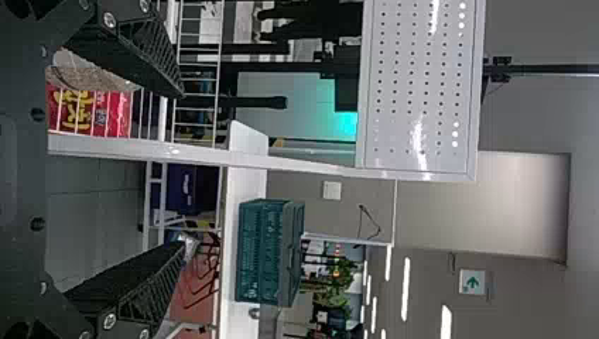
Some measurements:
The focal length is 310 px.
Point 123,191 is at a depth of 165cm.
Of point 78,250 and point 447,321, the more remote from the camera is point 447,321.
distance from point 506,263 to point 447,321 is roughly 63cm
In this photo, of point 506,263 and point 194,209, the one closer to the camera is point 194,209.
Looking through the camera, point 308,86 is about 231cm away.
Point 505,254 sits 205cm from the camera.
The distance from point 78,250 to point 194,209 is 56cm.
